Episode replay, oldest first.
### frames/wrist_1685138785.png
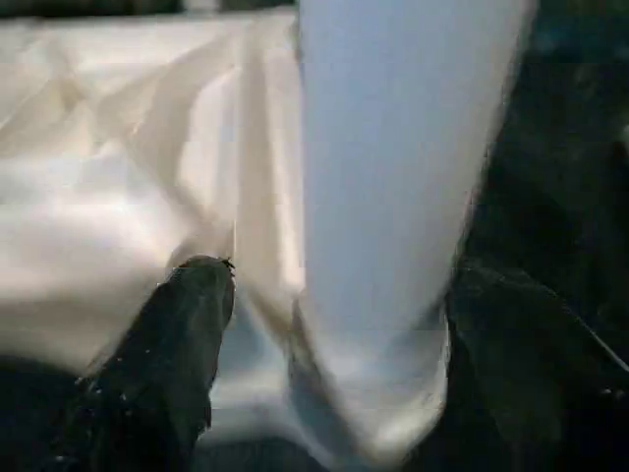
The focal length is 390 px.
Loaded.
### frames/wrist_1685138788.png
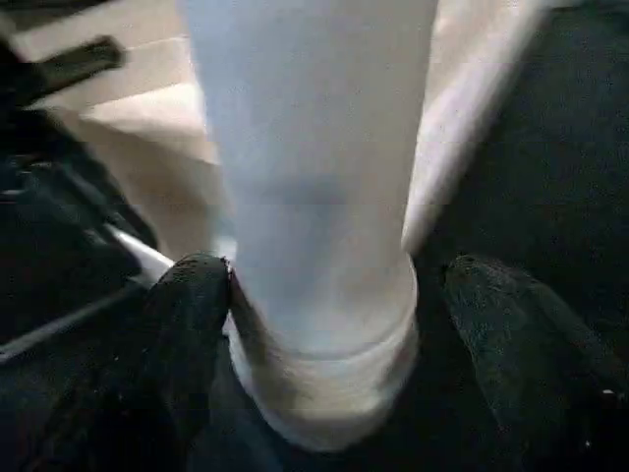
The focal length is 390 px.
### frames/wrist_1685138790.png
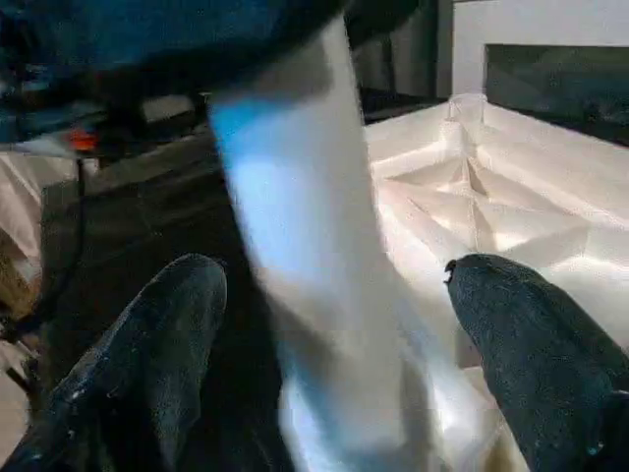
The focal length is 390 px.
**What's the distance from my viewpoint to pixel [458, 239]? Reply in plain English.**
From where the picture was taken, pixel [458, 239] is about 32.8cm away.

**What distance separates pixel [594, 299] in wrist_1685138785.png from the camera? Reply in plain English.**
Pixel [594, 299] in wrist_1685138785.png sits 18.0cm from the camera.

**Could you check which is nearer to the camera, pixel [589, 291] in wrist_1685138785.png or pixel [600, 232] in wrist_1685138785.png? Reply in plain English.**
Comparing how far pixel [589, 291] in wrist_1685138785.png and pixel [600, 232] in wrist_1685138785.png are from the camera, the nearer is pixel [589, 291] in wrist_1685138785.png.

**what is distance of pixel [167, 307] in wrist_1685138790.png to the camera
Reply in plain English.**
From the lens, pixel [167, 307] in wrist_1685138790.png is about 7.1cm away.

